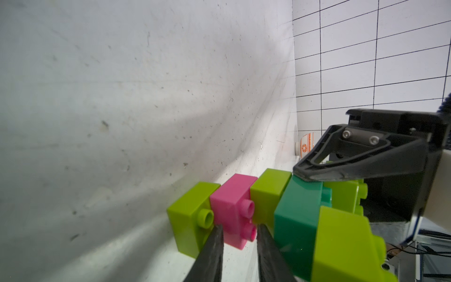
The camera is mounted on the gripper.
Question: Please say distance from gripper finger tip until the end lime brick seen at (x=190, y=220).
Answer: 0.027 m

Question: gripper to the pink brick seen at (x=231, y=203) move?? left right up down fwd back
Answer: right 0.001 m, up 0.020 m and forward 0.002 m

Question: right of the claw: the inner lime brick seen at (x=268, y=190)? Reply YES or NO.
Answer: YES

